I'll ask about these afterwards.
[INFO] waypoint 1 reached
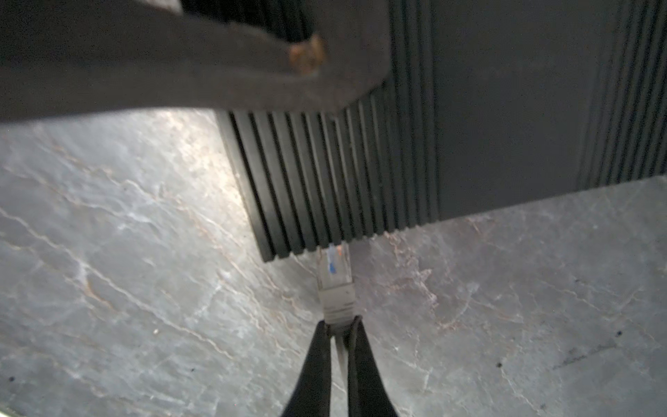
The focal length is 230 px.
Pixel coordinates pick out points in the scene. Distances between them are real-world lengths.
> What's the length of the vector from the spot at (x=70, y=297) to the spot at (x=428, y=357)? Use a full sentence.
In the real scene, the spot at (x=70, y=297) and the spot at (x=428, y=357) are separated by 16.2 cm, point to point.
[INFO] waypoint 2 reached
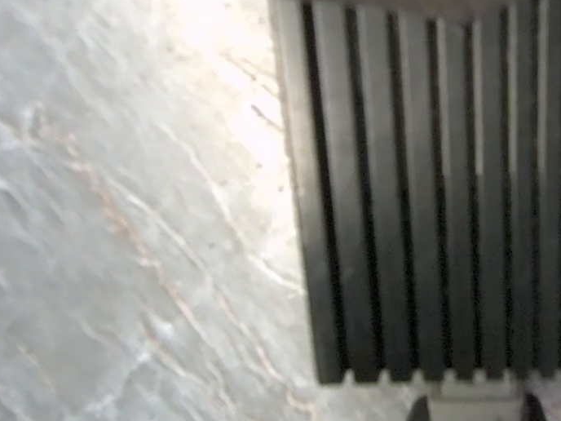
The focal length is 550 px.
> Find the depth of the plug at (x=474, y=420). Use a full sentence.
The range from the camera to the plug at (x=474, y=420) is 8.2 cm.
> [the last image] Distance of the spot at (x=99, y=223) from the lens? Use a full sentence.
Along the camera's viewing axis, the spot at (x=99, y=223) is 10.8 cm out.
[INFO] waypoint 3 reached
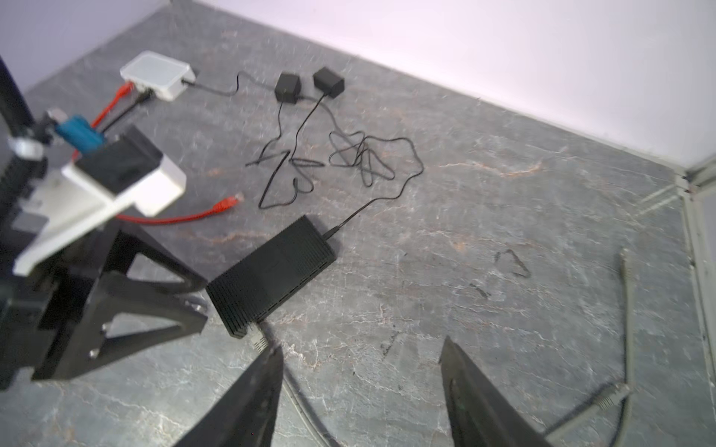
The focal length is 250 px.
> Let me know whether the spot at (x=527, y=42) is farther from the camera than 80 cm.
No
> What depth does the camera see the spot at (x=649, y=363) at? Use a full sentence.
Seen from the camera, the spot at (x=649, y=363) lies at a depth of 29.6 cm.
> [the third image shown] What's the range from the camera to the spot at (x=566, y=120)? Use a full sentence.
The camera is separated from the spot at (x=566, y=120) by 48.5 cm.
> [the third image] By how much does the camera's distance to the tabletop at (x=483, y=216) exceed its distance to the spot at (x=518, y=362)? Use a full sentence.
The front-to-back separation from the spot at (x=518, y=362) back to the tabletop at (x=483, y=216) is 8.5 cm.
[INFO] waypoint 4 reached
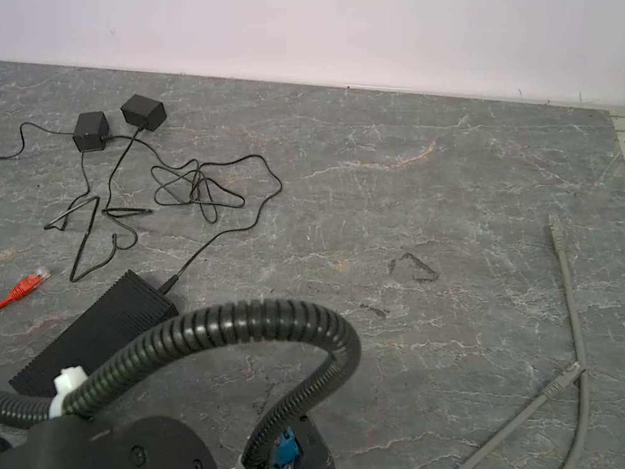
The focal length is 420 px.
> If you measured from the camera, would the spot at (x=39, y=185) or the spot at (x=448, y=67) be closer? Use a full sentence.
Comparing the spot at (x=39, y=185) and the spot at (x=448, y=67), the smaller distance from the camera belongs to the spot at (x=39, y=185).
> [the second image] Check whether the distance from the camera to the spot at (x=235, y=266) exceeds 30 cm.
No
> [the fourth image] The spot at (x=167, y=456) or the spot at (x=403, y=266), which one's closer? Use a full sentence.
Of the spot at (x=403, y=266) and the spot at (x=167, y=456), the camera is closer to the spot at (x=167, y=456).
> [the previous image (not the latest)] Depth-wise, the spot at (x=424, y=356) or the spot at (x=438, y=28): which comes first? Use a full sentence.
Checking the spot at (x=424, y=356) against the spot at (x=438, y=28), the one with less depth is the spot at (x=424, y=356).
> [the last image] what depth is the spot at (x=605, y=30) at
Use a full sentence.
From the lens, the spot at (x=605, y=30) is about 58.1 cm away.
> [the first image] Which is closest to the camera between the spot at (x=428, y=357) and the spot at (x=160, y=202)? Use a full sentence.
Between the spot at (x=160, y=202) and the spot at (x=428, y=357), the nearer to the camera turns out to be the spot at (x=160, y=202).
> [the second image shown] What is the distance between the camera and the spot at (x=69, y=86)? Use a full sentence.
The camera sees the spot at (x=69, y=86) at a depth of 9.9 cm.
